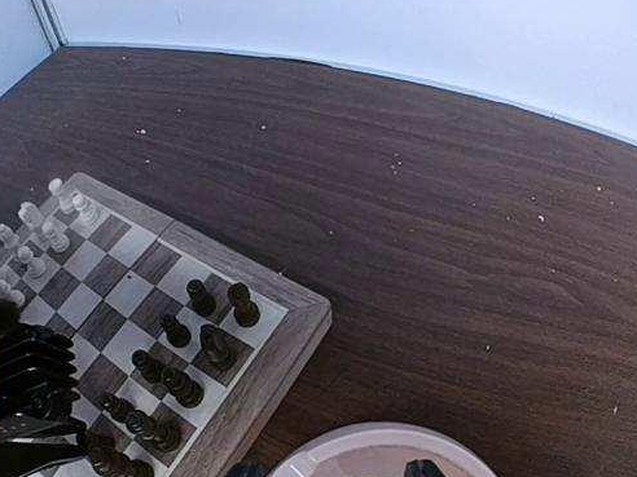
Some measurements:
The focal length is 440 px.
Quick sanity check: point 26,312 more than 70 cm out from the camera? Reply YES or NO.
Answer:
NO
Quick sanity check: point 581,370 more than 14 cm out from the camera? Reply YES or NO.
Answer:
YES
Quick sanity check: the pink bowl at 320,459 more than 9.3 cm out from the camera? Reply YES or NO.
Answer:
YES
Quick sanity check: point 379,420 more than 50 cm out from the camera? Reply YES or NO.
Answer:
NO
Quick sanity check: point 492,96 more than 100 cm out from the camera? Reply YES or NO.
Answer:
NO
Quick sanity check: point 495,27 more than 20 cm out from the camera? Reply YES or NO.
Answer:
YES
